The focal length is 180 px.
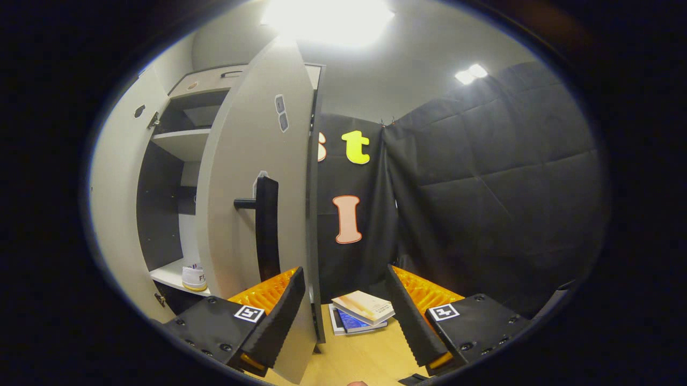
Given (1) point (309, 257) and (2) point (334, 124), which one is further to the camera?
(2) point (334, 124)

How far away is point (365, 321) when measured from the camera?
1.717 feet

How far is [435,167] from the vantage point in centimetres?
77.4

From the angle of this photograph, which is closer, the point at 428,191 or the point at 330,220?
the point at 428,191

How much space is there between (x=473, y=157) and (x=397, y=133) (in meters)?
0.614

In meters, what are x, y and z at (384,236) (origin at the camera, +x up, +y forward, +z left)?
(-0.286, 1.052, -0.256)

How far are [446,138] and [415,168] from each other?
10.98 inches

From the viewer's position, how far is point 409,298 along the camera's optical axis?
85 millimetres

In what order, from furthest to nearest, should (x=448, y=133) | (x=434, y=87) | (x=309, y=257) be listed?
(x=434, y=87)
(x=448, y=133)
(x=309, y=257)

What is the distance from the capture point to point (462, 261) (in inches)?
23.29

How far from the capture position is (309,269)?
13.21 inches

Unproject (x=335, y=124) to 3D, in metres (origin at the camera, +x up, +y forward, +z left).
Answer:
(0.582, 1.098, 0.068)

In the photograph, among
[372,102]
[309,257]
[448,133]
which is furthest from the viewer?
[372,102]

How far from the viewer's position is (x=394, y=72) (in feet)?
3.177

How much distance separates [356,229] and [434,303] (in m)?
0.965

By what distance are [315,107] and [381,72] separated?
3.738 ft

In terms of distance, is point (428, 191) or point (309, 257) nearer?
point (309, 257)

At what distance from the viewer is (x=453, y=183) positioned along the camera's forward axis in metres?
0.669

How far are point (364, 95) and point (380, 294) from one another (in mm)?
1721

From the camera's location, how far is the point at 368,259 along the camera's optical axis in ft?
3.366

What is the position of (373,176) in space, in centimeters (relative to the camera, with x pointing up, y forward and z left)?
(15.6, 113.0, -19.6)

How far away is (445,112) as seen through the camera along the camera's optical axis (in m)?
0.690

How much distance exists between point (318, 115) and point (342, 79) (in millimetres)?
1108
